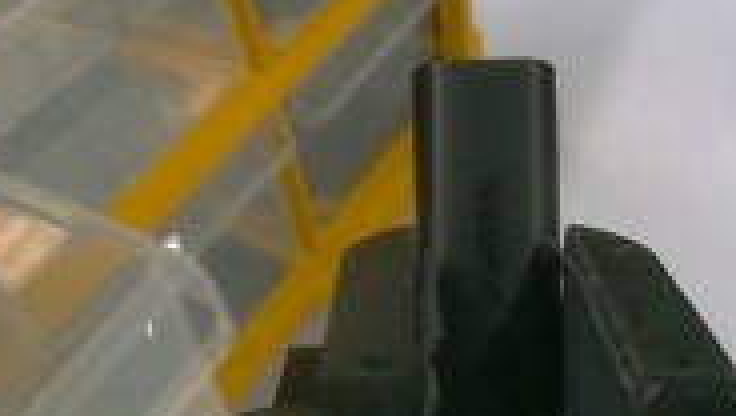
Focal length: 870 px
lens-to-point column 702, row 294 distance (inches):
14
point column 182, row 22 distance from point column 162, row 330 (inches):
6
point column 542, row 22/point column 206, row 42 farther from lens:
point column 542, row 22
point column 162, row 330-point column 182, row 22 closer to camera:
point column 162, row 330
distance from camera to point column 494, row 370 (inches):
4
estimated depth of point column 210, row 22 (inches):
11
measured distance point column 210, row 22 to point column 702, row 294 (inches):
9
